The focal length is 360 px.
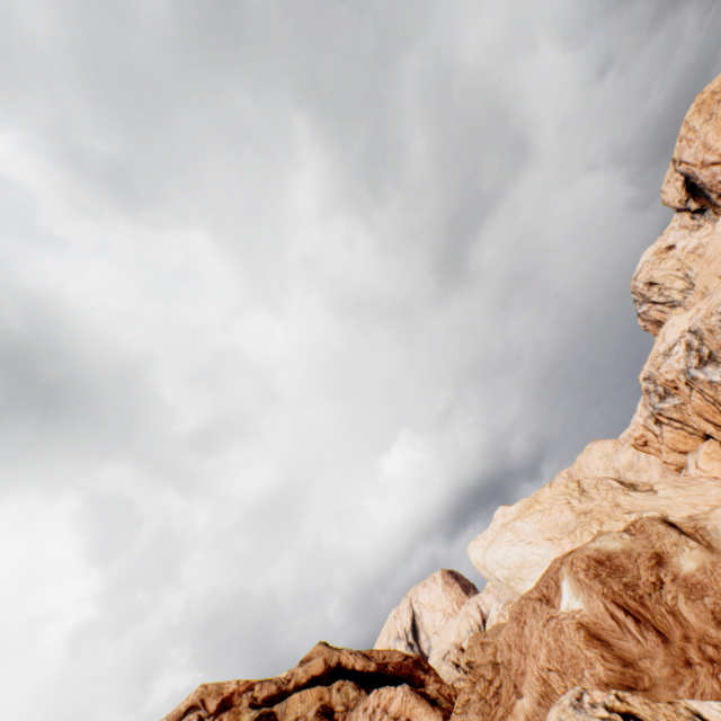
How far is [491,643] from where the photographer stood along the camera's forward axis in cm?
2380

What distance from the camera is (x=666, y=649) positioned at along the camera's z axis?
53.1 feet

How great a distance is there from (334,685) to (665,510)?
28328 mm

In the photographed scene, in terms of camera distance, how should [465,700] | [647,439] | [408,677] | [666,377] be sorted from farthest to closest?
[647,439]
[666,377]
[408,677]
[465,700]

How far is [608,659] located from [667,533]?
8.10 meters

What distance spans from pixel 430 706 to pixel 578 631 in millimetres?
14208

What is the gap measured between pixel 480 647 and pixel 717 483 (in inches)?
823

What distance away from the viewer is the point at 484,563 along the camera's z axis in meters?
35.3

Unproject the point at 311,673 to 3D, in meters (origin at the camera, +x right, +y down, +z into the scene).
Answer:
(-3.95, 25.23, 29.09)

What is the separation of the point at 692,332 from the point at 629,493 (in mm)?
20521

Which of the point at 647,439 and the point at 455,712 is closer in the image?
the point at 455,712

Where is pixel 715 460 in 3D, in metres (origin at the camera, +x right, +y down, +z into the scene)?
(43.26, 12.13, 43.88)

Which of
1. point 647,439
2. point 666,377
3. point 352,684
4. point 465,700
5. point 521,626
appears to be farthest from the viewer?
point 647,439

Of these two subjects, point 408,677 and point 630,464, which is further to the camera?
point 630,464

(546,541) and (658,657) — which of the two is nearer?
(658,657)

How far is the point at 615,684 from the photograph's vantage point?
1596 centimetres

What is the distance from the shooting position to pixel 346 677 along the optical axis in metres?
30.3

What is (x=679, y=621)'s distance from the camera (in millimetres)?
16719

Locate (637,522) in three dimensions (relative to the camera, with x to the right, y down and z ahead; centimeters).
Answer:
(1667, 975, 2173)

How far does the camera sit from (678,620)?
659 inches

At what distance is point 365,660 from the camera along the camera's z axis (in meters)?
30.8

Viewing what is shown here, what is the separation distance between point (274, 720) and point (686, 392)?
50.3 meters

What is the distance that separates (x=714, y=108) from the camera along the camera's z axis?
65.1m
